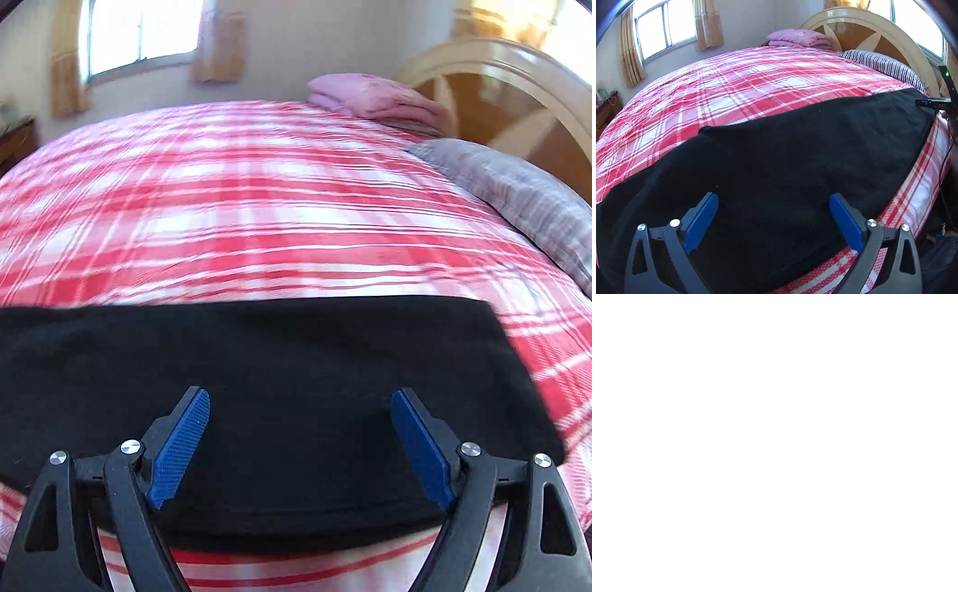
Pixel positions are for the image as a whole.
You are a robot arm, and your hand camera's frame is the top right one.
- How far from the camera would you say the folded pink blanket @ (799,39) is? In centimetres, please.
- From the viewpoint of this photo, the folded pink blanket @ (799,39) is 86 cm away.
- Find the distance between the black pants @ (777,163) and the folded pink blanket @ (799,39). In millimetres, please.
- distance from the black pants @ (777,163) to the folded pink blanket @ (799,39) is roughly 1249 mm
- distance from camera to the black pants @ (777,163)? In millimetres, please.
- The distance between the lens and the black pants @ (777,163) is 125 mm.
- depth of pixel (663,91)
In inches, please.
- The range from the camera to pixel (663,91) is 15 in.
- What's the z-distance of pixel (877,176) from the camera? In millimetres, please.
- Looking through the camera, pixel (877,176) is about 112 mm away.
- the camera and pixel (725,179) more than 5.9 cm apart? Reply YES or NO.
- YES
